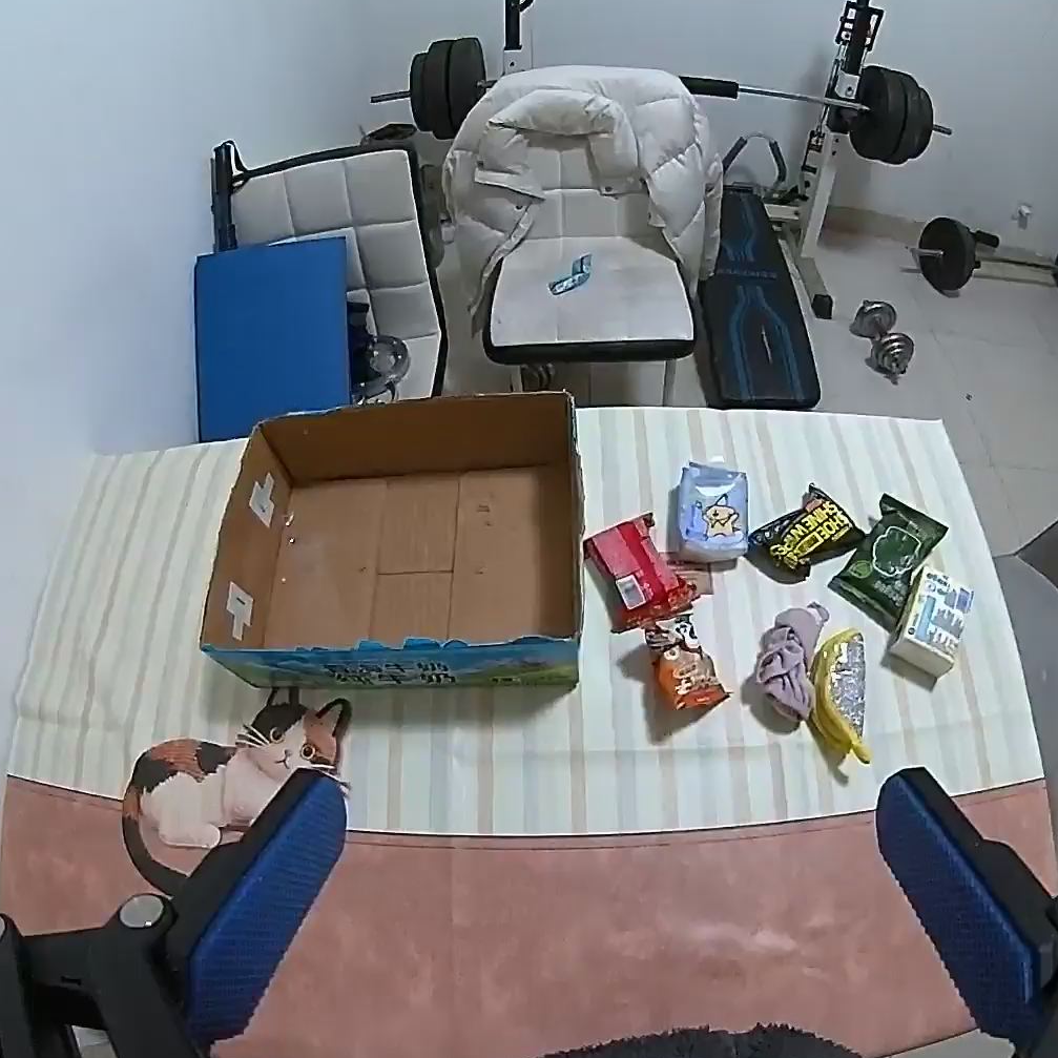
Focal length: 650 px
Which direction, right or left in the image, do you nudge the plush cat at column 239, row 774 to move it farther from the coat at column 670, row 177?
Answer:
left
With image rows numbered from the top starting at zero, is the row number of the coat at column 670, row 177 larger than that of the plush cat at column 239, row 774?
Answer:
no
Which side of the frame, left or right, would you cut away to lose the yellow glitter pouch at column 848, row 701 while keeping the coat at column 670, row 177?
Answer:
right
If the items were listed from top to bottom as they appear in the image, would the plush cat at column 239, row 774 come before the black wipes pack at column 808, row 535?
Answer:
no
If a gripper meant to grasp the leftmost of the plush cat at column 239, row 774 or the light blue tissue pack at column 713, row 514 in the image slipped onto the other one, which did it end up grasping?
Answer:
the light blue tissue pack
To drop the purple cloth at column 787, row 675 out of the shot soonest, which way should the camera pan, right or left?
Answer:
left
